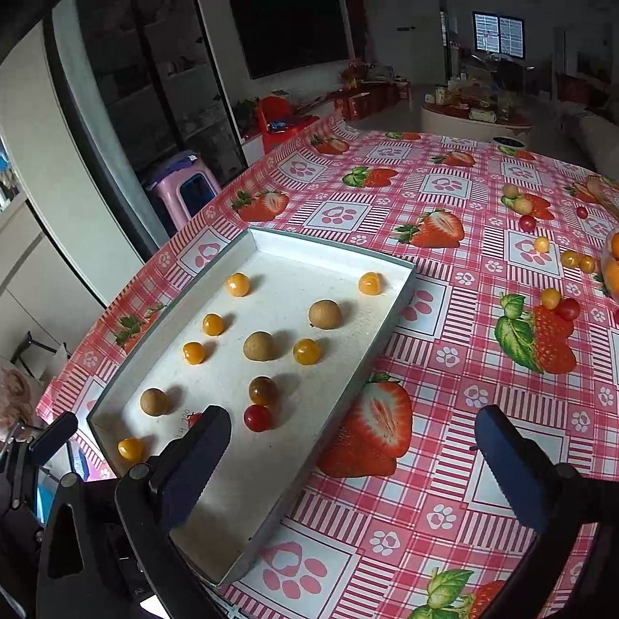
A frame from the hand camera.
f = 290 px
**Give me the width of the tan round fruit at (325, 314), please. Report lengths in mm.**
28

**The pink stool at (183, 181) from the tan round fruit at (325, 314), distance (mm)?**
1349

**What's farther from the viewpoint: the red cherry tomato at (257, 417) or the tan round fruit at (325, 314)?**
tan round fruit

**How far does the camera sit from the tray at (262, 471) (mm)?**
188

